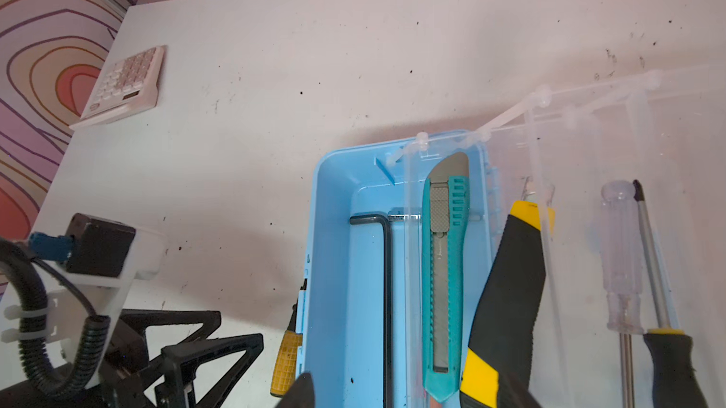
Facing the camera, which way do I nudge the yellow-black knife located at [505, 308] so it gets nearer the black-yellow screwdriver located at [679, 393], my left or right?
Left
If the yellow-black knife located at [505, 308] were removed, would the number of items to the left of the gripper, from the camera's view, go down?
No
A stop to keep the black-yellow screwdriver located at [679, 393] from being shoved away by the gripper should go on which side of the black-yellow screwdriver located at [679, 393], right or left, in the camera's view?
Right
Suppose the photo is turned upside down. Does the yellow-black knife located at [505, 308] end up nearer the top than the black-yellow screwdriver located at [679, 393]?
No
